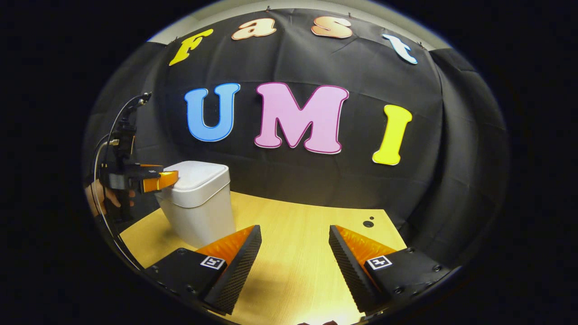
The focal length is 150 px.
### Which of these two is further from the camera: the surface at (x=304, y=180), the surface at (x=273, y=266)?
The surface at (x=304, y=180)

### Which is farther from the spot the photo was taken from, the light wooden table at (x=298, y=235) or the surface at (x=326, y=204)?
The surface at (x=326, y=204)

